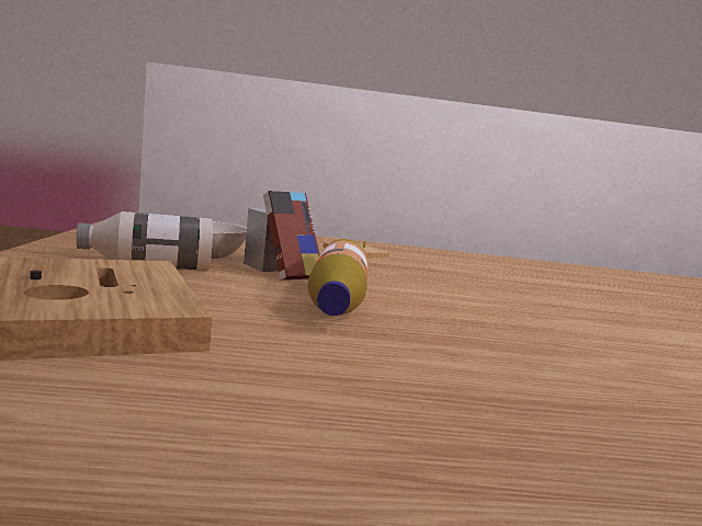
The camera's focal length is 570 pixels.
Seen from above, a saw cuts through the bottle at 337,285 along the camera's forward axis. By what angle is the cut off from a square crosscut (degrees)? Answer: about 88°
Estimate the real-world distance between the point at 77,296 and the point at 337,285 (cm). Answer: about 21.8 centimeters
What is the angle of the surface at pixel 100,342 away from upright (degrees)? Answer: about 0°
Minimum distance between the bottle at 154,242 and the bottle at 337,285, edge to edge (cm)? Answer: about 12.6 centimeters
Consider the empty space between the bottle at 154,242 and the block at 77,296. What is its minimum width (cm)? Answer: about 6.0 centimeters
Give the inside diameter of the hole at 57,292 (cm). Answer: about 4.5 centimeters
